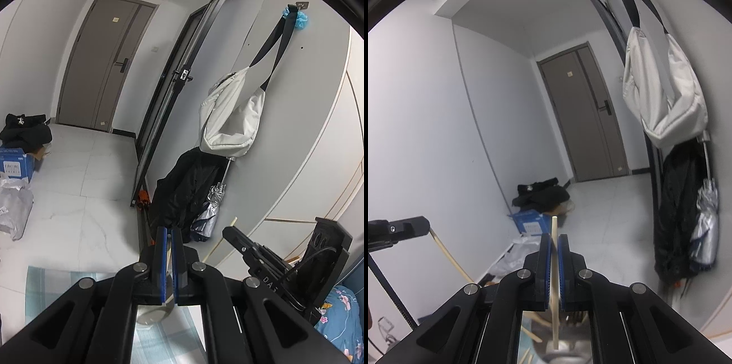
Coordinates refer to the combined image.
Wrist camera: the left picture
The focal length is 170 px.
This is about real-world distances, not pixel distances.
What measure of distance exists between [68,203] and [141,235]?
0.565m

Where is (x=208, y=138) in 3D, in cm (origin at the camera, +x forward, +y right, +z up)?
(48.6, 7.8, 12.7)

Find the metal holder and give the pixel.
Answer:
(152,315)

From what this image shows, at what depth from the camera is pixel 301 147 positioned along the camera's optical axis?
0.366 m

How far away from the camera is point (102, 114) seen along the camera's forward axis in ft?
6.858

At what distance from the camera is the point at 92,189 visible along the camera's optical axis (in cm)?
122.4

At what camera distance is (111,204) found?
1.184 m

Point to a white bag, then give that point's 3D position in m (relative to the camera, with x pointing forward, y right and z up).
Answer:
[229,120], at (0.522, 0.156, 0.198)

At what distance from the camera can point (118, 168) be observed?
1.616 m

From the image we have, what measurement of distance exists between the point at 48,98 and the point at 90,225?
1.784 meters

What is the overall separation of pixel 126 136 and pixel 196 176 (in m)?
2.098

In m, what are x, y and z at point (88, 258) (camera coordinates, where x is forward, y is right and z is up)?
(0.771, -0.505, -0.413)

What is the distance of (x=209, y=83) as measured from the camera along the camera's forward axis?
787 mm

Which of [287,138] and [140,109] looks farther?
[140,109]

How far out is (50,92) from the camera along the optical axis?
1469mm

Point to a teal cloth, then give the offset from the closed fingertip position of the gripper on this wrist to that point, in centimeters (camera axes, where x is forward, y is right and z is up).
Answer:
(55, 288), offset (14.9, -29.5, -22.1)

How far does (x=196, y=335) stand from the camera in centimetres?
33.1

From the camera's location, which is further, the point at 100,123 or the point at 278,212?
the point at 100,123

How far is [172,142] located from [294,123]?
2.629ft

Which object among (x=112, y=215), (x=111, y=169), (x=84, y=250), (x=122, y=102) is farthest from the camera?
(x=122, y=102)
